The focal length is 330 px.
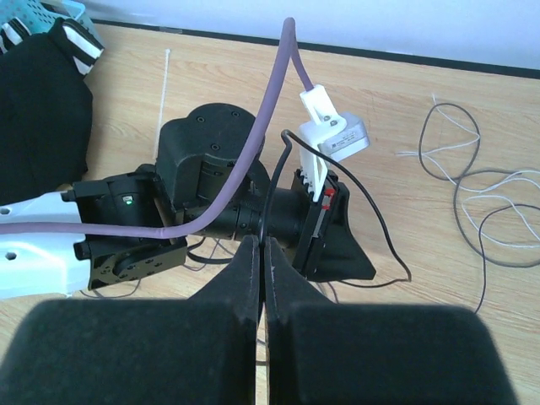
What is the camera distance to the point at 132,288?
18.25 inches

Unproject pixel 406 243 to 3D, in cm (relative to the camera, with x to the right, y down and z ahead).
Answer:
(17.6, 5.1, 43.3)

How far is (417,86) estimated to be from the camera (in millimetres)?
527

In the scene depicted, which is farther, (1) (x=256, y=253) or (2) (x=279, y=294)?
(1) (x=256, y=253)

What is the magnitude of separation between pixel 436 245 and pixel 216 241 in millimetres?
296

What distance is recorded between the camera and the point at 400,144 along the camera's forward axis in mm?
491

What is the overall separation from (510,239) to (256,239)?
0.416 metres

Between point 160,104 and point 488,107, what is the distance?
1.755 ft

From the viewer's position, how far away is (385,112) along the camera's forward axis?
0.516 m

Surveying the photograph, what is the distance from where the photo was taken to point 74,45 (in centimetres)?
59.1

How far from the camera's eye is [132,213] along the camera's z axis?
249mm

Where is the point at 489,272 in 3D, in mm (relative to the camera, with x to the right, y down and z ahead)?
(268, 83, 403)

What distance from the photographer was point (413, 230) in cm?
43.8

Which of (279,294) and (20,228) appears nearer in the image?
(279,294)

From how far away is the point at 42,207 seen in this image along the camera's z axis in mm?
223

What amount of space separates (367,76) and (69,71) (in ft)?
1.664

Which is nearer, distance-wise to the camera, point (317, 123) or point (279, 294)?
point (279, 294)
